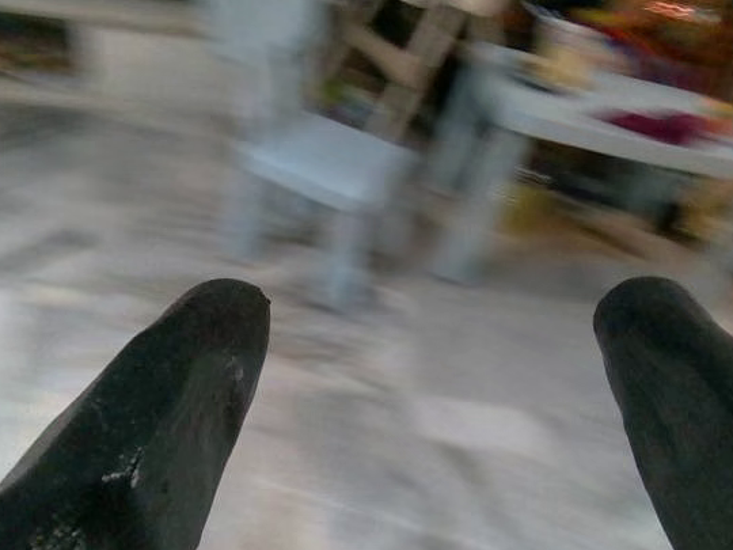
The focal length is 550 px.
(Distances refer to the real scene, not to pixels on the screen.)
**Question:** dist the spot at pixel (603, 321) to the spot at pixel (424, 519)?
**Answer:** 88.3 cm

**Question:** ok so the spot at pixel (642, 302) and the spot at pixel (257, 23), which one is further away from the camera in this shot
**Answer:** the spot at pixel (257, 23)

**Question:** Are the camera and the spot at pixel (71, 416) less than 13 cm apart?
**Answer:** yes

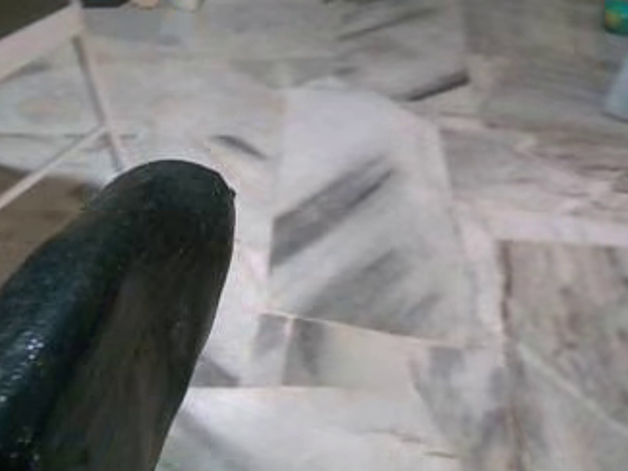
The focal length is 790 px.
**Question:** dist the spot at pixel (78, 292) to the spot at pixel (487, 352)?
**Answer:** 109.8 cm

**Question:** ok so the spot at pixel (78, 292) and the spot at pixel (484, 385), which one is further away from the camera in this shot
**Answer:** the spot at pixel (484, 385)

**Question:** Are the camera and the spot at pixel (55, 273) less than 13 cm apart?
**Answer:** yes

